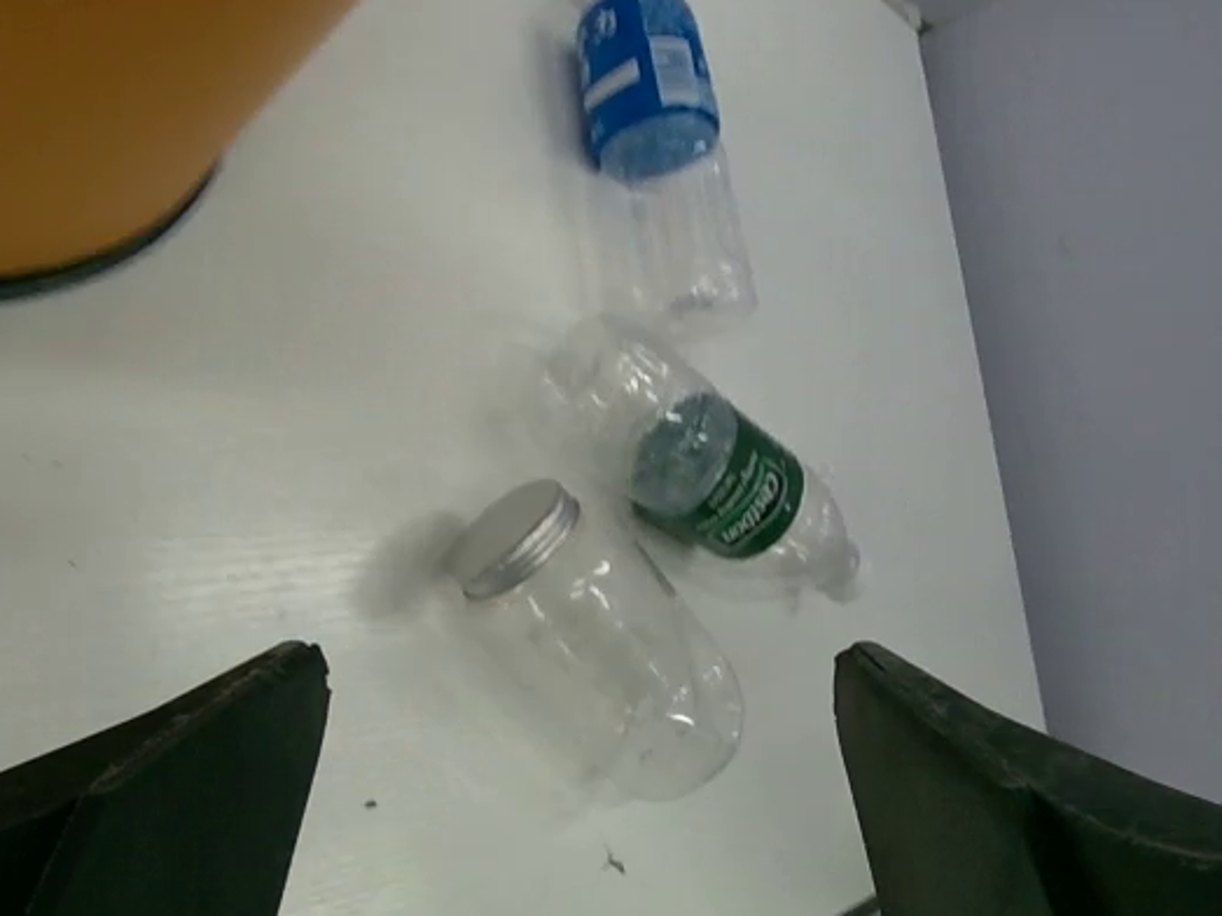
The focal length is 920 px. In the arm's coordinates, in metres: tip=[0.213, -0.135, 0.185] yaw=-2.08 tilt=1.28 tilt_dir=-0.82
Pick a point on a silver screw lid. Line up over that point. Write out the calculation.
Silver screw lid: pixel (519, 533)
Where the gripper would land: (171, 714)
Error right in the picture ≈ 0.094 m
Error up in the picture ≈ 0.064 m
Picture right, in the arm's axes = (cos(yaw), sin(yaw)) = (cos(-2.08), sin(-2.08)) = (-0.487, -0.873)
Picture up, in the arm's axes = (-sin(yaw), cos(yaw)) = (0.873, -0.487)
Move = error right · picture right + error up · picture up = 0.094 · (-0.487, -0.873) + 0.064 · (0.873, -0.487) = (0.010, -0.113) m
Target = tip + move = (0.213, -0.135) + (0.010, -0.113) = (0.223, -0.248) m
Length of the move = √(0.010² + (-0.113)²) = 0.113 m
Lined up to begin with (within 0.02 m)? 0.113 ≥ 0.02, so no
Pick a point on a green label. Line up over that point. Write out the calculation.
Green label: pixel (746, 512)
Where the gripper would land: (171, 714)
Error right in the picture ≈ 0.226 m
Error up in the picture ≈ 0.098 m
Picture right, in the arm's axes = (cos(yaw), sin(yaw)) = (cos(-2.08), sin(-2.08)) = (-0.487, -0.873)
Picture up, in the arm's axes = (-sin(yaw), cos(yaw)) = (0.873, -0.487)
Move = error right · picture right + error up · picture up = 0.226 · (-0.487, -0.873) + 0.098 · (0.873, -0.487) = (-0.025, -0.245) m
Target = tip + move = (0.213, -0.135) + (-0.025, -0.245) = (0.188, -0.380) m
Length of the move = √((-0.025)² + (-0.245)²) = 0.246 m
Lined up to begin with (within 0.02 m)? 0.246 ≥ 0.02, so no
